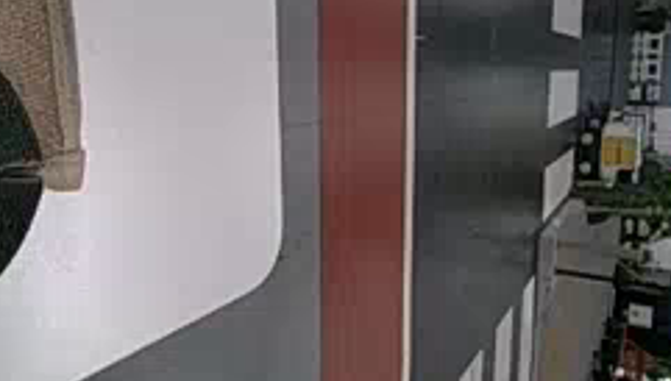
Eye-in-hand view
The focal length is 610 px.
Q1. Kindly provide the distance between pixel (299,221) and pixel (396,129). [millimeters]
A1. approx. 929 mm

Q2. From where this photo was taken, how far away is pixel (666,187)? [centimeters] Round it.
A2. approx. 816 cm

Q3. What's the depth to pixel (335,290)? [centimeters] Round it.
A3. approx. 238 cm

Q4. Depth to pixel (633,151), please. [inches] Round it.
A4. approx. 310 in

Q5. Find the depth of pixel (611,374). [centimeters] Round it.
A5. approx. 1219 cm

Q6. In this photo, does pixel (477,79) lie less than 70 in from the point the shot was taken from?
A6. no

